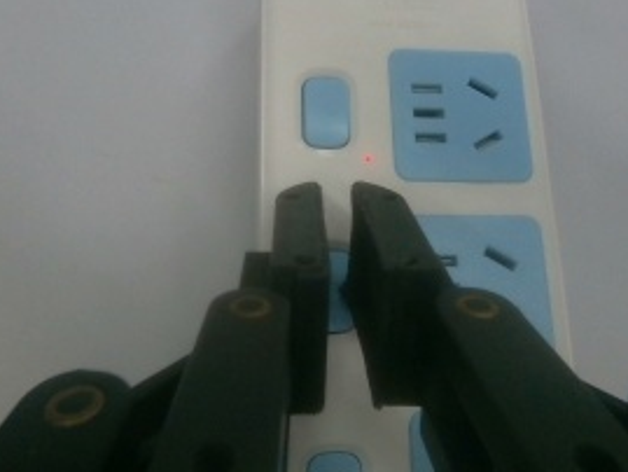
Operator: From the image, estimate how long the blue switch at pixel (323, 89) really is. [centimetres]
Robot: 1.8 cm.
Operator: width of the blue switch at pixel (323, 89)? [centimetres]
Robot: 1.1 cm.
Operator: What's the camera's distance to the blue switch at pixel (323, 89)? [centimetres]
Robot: 12.4 cm.
